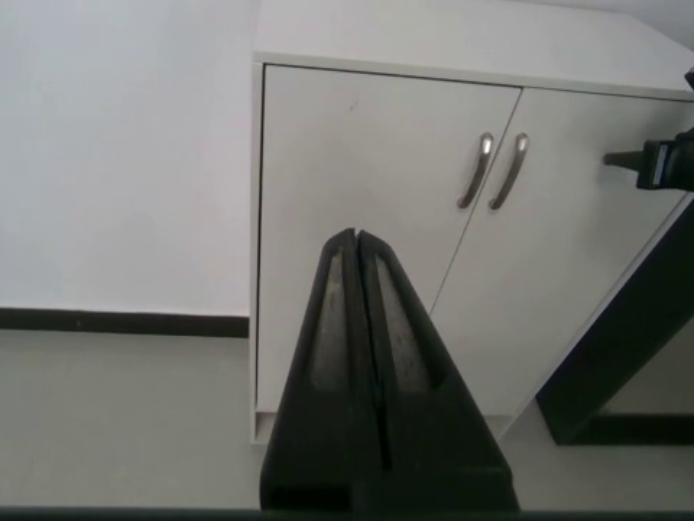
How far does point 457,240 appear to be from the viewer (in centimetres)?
56.9

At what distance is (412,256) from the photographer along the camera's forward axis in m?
0.574

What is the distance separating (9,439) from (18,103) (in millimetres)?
609

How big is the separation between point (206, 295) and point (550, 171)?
28.01 inches

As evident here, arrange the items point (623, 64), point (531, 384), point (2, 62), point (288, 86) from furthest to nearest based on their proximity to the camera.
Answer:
point (531, 384), point (2, 62), point (623, 64), point (288, 86)

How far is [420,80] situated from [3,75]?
60.9 cm

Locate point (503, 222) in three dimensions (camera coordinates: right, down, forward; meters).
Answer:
(0.179, -0.045, 0.558)

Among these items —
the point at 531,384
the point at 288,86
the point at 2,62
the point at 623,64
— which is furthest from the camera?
the point at 531,384

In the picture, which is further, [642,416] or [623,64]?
[642,416]

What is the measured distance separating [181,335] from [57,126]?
19.89 inches

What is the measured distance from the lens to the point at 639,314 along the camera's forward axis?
2.646ft

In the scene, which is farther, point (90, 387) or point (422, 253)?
point (90, 387)

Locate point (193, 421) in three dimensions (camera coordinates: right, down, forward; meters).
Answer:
(-0.306, 0.319, 0.917)

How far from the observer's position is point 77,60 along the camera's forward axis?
644mm

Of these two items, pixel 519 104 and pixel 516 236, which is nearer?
pixel 519 104

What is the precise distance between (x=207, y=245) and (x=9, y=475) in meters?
0.539

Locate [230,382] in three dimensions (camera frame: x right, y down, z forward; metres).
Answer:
(-0.248, 0.258, 0.986)

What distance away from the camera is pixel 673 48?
57.9cm

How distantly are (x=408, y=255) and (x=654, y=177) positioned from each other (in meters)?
0.251

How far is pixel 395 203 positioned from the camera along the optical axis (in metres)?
0.512

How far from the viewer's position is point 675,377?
0.860 m

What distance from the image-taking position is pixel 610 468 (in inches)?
39.46

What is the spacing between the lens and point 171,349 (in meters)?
1.012
